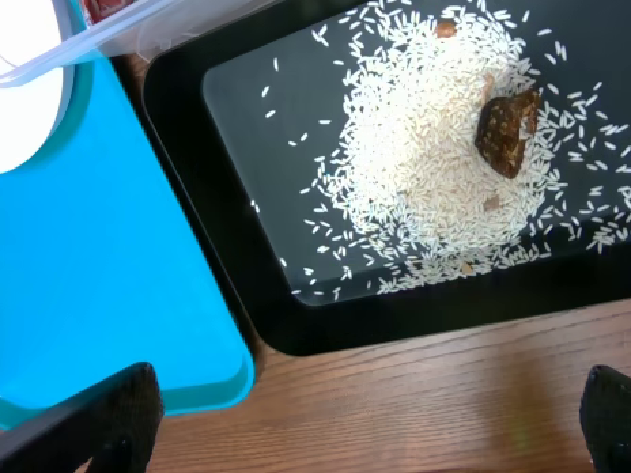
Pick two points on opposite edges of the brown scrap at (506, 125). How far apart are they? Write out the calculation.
Physical span ≈ 3.7 cm
Endpoints: (490, 164), (520, 93)
Span in pixels = √((520 − 490)² + (164 − 93)²) = 77 px
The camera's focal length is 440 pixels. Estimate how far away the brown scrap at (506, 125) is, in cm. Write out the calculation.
Distance from the camera = focal length × physical span / span in pixels = 440 × 3.7 / 77 = 21.1 cm
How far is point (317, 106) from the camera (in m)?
0.25
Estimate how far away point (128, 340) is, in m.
0.35
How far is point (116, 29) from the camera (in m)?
0.15
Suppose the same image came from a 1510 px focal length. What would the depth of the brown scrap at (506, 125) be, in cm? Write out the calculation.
Distance from the camera = focal length × physical span / span in pixels = 1510 × 3.7 / 77 = 72.6 cm
